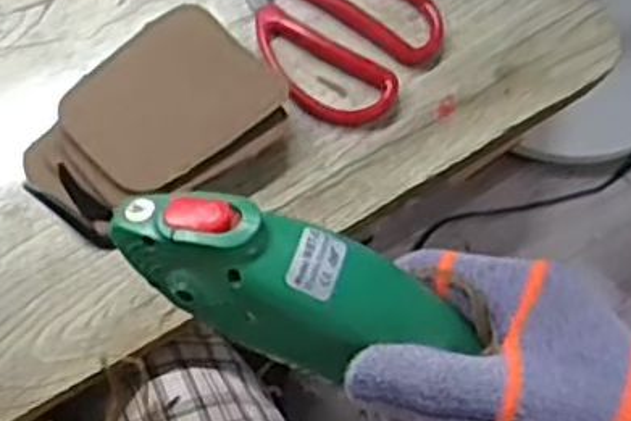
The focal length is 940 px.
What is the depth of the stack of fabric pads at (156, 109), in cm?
51.3
